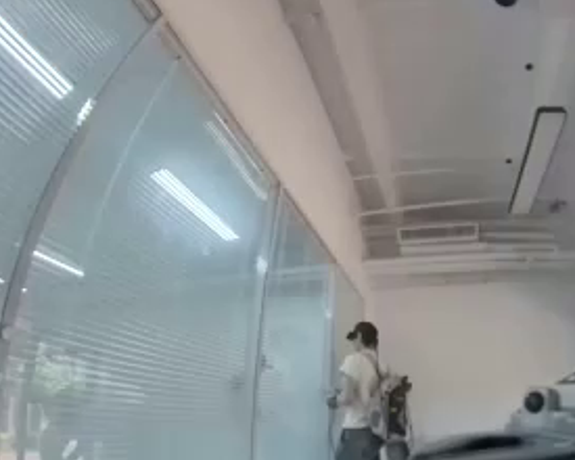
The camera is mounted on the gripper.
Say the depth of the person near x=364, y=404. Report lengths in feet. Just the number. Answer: 5.4
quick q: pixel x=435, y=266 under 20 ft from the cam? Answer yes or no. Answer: yes
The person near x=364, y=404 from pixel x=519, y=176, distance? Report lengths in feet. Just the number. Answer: 7.0
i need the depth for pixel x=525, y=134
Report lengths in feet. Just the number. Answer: 8.1
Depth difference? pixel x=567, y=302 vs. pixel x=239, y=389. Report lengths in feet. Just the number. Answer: 4.2
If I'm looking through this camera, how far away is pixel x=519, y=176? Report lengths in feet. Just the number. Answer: 7.1
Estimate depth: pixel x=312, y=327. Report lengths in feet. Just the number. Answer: 6.9
